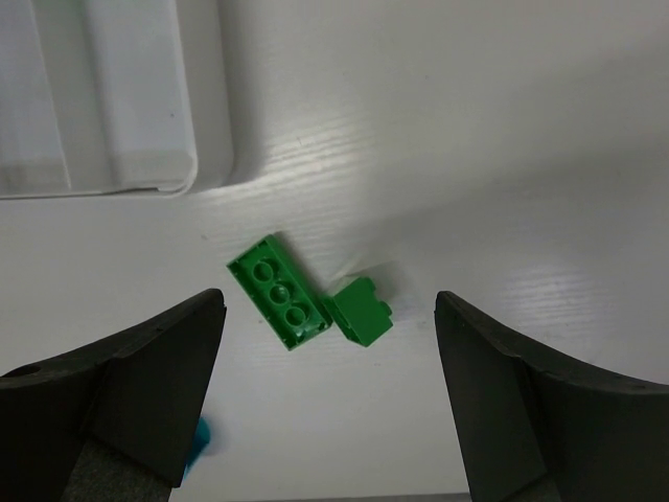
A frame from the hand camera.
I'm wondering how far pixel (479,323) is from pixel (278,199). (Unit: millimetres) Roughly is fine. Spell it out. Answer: One hundred fifty-four millimetres.
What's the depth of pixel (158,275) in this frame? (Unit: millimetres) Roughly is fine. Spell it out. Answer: Two hundred sixty-three millimetres.
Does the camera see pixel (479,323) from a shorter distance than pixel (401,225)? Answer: Yes.
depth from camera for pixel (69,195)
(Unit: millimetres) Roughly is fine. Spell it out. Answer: Two hundred sixteen millimetres.
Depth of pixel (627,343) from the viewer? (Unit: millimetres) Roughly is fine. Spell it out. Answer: Two hundred sixteen millimetres.
